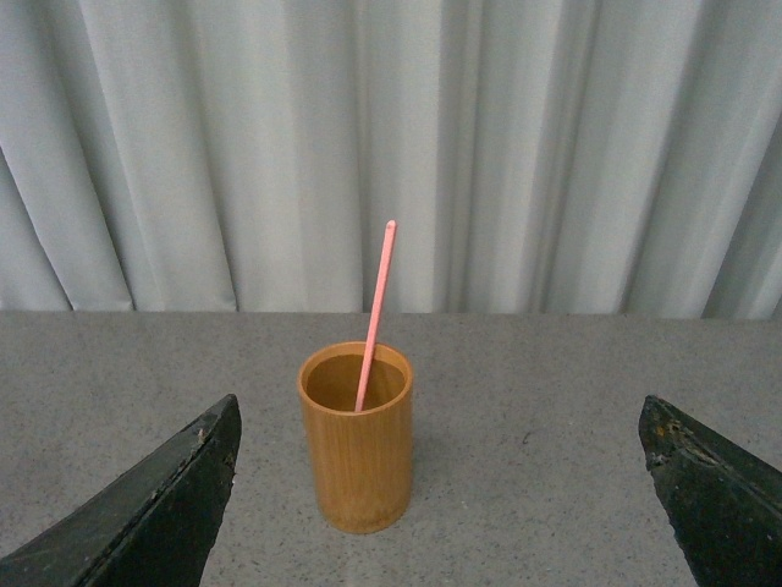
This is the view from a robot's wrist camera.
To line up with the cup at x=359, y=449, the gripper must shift left.
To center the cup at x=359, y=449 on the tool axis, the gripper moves 3.0cm to the left and 18.3cm down.
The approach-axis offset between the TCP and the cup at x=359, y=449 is 15.8cm.
